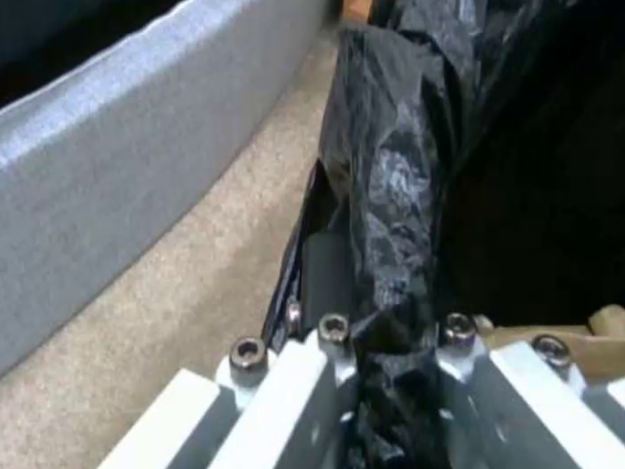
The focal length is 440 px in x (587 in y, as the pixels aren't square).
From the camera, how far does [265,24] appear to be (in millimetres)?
577

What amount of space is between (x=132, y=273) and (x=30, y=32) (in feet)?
0.72

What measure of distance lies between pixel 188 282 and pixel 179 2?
0.24 meters

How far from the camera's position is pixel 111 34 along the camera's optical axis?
432 millimetres

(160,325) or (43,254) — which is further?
(160,325)

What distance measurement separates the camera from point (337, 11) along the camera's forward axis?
797mm

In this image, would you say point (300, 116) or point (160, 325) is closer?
point (160, 325)

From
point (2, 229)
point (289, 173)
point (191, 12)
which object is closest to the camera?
point (2, 229)

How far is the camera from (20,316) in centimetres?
43.2

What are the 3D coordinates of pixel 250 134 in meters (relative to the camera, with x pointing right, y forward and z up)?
(-0.089, 0.631, 0.109)

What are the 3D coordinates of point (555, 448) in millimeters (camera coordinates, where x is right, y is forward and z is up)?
(40, 70, -26)

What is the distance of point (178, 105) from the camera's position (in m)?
0.48

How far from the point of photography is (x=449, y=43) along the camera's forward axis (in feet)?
0.41

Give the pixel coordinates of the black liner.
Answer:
(399, 199)

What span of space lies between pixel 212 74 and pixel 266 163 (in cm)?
14.0

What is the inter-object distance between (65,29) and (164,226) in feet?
0.65

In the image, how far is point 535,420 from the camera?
0.07 metres

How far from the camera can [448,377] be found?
98 millimetres
